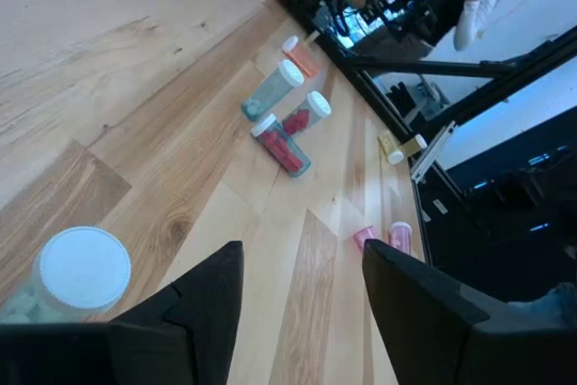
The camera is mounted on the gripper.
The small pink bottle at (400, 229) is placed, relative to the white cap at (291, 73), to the right in this shot.
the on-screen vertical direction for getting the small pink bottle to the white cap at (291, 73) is up
